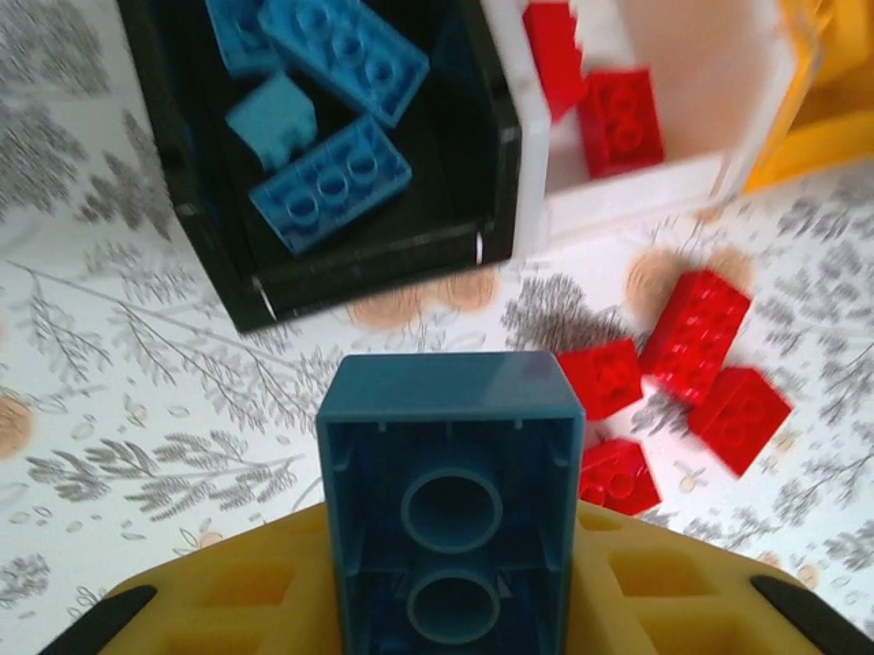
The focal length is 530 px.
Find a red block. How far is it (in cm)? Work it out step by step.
Pixel: (742, 412)
Edges: (710, 394), (769, 440)
Span in pixels = √((769 − 710)² + (440 − 394)²) = 75 px
True span ≈ 3.7 cm
Depth = focal length × true span ÷ span in pixels = 530 × 3.7 ÷ 75 = 26.1 cm
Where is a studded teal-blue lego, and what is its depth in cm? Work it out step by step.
Pixel: (451, 453)
Edges: (327, 503), (575, 503)
Span in pixels = 575 − 327 = 248 px
True span ≈ 3.3 cm
Depth = focal length × true span ÷ span in pixels = 530 × 3.3 ÷ 248 = 7.1 cm
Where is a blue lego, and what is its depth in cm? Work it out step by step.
Pixel: (357, 169)
Edges: (272, 227), (393, 146)
Span in pixels = √((393 − 272)² + (227 − 146)²) = 146 px
True span ≈ 6.3 cm
Depth = focal length × true span ÷ span in pixels = 530 × 6.3 ÷ 146 = 22.9 cm
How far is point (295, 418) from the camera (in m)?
0.24
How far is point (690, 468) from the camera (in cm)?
28.0
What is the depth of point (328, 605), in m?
0.07
